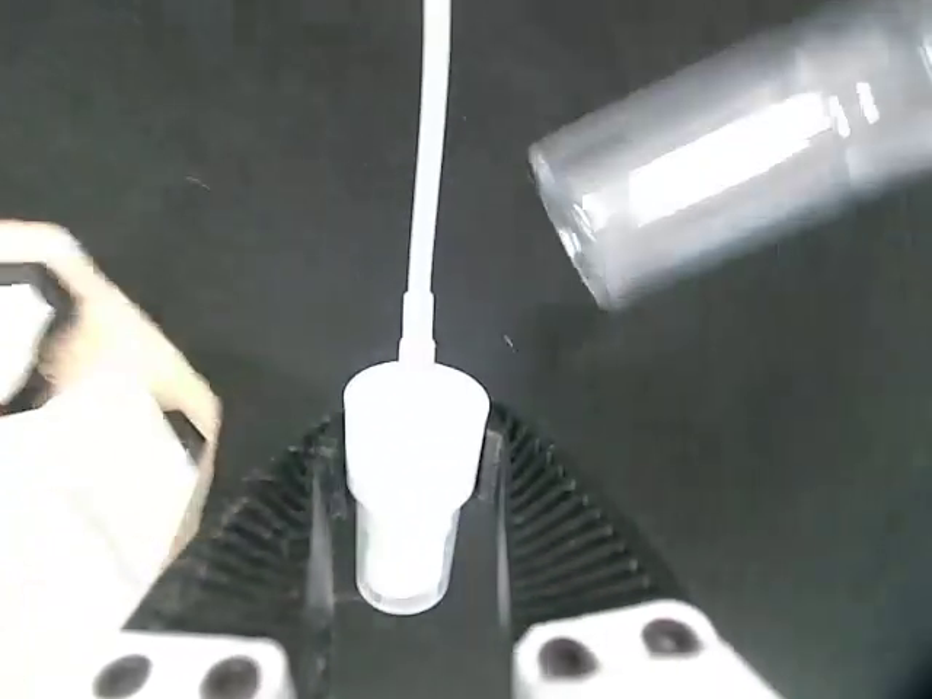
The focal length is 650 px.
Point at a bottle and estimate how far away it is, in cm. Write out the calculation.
Position in the image: (730, 155)
Endpoints: (716, 55), (791, 226)
Span in the image = sqrt((791 - 716)^2 + (226 - 55)^2) = 187 px
Physical span: about 5.7 cm
Depth = focal length * physical span / span in the image = 650 * 5.7 / 187 = 19.8 cm
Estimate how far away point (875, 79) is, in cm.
18.4
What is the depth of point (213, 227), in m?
0.19
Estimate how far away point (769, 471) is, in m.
0.24
